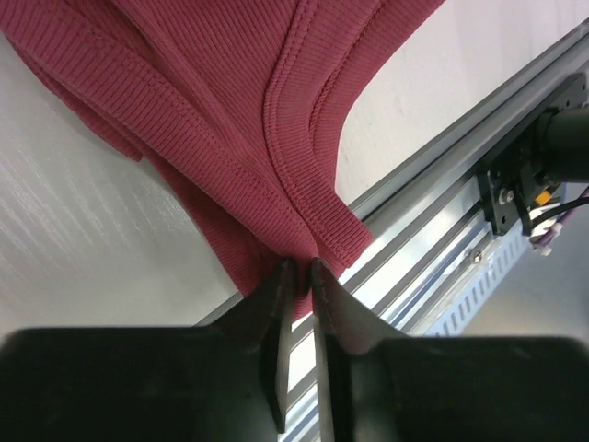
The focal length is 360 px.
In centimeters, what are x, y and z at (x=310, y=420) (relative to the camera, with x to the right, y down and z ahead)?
(0.7, 11.4, 20.6)

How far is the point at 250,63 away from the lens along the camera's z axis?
0.14 m

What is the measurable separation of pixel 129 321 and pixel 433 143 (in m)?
0.21

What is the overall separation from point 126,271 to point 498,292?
310 mm

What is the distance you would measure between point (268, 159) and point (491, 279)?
0.829 feet

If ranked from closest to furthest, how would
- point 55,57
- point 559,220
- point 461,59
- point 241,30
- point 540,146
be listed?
point 55,57 < point 241,30 < point 461,59 < point 540,146 < point 559,220

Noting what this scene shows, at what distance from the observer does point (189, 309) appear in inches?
6.09

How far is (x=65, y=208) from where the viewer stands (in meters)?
0.12

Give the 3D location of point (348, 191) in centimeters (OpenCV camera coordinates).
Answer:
(2.7, -1.7, 20.2)

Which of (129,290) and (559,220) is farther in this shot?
(559,220)

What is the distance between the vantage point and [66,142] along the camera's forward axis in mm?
120

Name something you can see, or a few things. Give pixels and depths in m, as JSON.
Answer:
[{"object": "metal rail", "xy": [442, 184], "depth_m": 0.252}]

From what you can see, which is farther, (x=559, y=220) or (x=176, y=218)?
(x=559, y=220)

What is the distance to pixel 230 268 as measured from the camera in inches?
6.09

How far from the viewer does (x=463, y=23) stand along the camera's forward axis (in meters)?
0.24

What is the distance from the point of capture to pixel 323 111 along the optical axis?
0.534ft

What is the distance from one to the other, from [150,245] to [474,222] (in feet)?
0.79

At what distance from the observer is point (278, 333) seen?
88 millimetres
